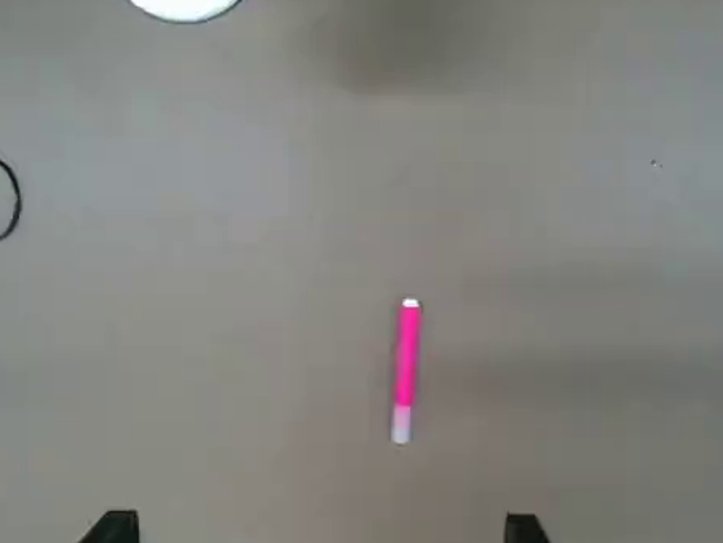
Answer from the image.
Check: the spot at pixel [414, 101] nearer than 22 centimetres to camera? no
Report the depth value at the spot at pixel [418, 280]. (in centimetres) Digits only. 56
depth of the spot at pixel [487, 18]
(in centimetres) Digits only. 54
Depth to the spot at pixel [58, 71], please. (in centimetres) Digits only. 55
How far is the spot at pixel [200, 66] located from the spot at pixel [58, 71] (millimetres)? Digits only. 124
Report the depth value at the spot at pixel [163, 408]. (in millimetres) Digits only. 568
